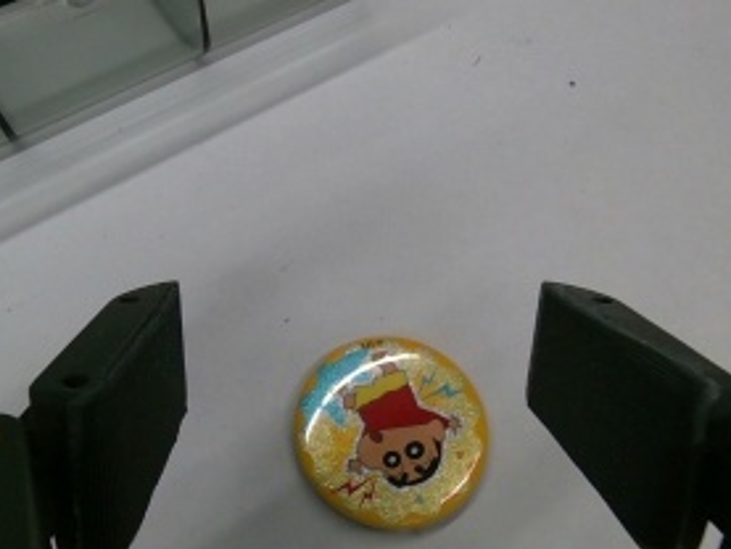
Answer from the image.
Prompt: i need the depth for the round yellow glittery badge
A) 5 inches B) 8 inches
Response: A

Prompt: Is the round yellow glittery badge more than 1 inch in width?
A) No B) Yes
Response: B

